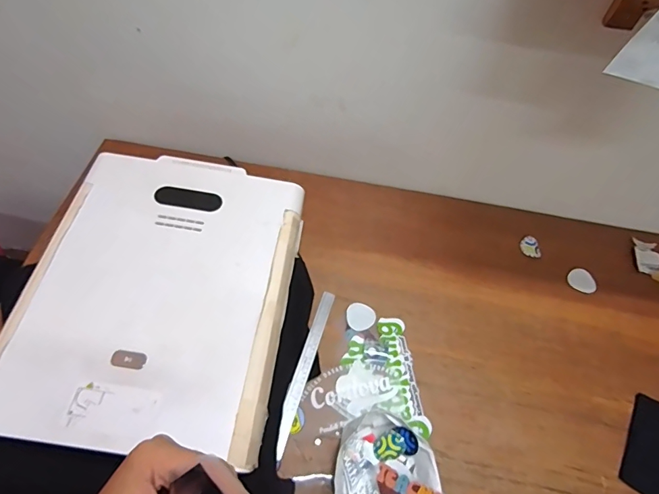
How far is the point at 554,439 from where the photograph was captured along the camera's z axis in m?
0.805

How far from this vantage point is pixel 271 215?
2.512 ft

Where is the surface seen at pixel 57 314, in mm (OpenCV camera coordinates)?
(-412, 102, 622)

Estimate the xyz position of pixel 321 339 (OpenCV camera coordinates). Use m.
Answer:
(-0.016, 0.183, 0.837)

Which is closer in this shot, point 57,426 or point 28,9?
point 57,426

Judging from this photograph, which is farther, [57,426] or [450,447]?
[450,447]

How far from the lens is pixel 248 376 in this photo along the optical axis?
618 millimetres

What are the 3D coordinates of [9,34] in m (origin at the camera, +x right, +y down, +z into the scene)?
(-0.849, -0.565, 1.089)

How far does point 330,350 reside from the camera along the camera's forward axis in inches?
32.57

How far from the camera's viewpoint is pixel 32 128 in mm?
1387

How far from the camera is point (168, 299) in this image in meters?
0.659

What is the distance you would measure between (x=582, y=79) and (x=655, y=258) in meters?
0.501

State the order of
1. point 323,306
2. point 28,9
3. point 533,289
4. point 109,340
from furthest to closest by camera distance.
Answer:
point 28,9, point 533,289, point 323,306, point 109,340

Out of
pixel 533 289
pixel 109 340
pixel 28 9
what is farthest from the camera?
pixel 28 9

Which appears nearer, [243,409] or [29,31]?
[243,409]

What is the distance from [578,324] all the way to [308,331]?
577 millimetres

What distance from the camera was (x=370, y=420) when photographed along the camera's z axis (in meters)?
0.758

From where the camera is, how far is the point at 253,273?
70.6cm

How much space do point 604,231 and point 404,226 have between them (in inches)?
19.87

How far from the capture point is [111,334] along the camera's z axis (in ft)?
2.024

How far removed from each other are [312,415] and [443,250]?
1.624ft

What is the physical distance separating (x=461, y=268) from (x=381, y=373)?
329 mm

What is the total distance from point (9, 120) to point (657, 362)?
73.81 inches
